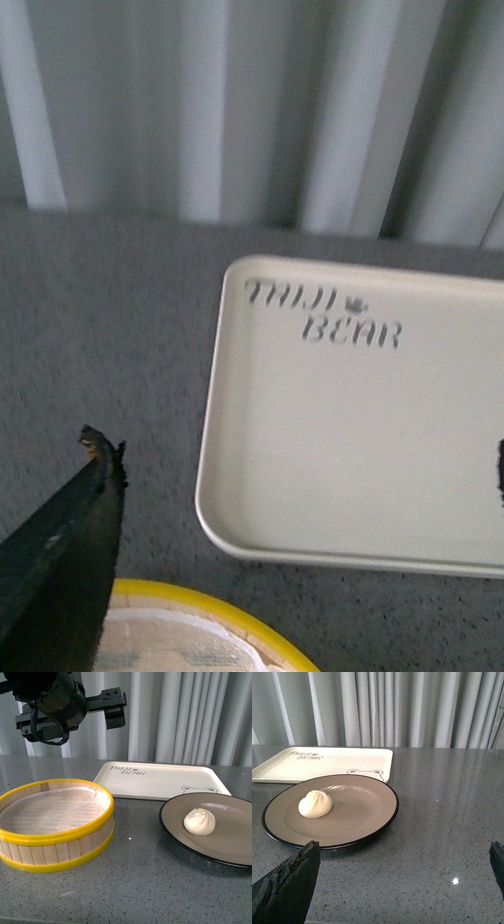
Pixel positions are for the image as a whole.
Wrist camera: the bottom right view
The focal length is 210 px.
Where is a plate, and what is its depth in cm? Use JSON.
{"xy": [357, 814], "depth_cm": 37.4}
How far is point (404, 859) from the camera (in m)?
0.31
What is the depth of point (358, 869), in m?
0.29
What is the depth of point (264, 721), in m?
0.79
